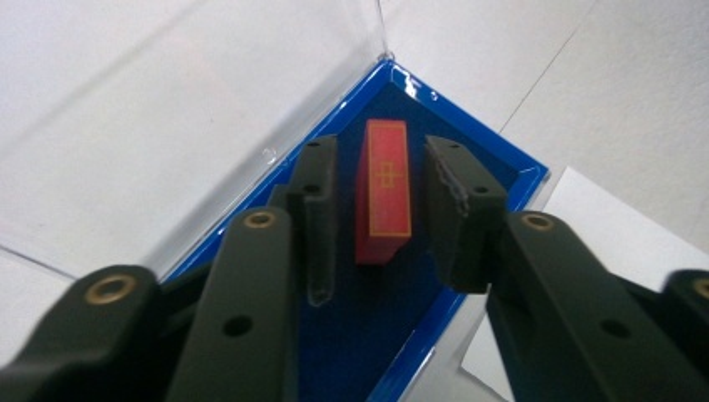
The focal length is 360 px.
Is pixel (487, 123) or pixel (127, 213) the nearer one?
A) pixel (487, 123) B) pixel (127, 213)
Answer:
B
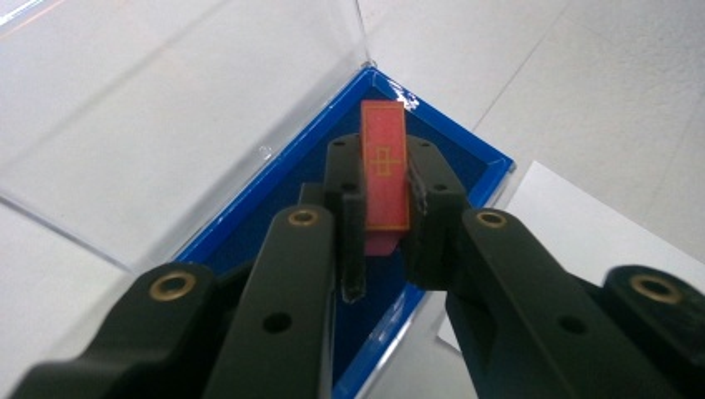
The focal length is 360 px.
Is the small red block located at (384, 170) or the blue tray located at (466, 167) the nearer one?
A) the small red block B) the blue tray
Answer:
A
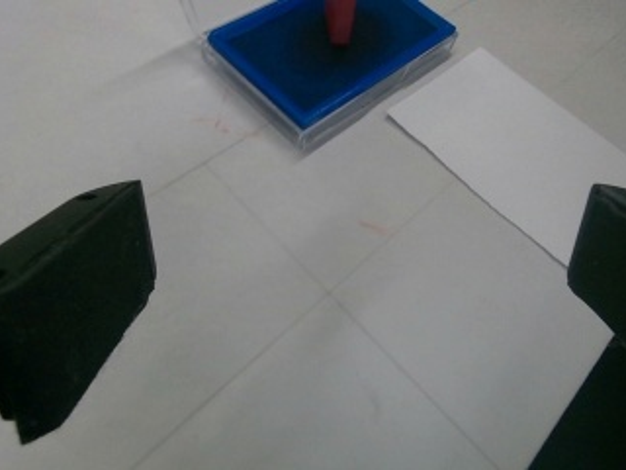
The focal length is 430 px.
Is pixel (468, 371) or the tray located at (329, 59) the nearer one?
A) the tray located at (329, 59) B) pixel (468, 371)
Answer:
B
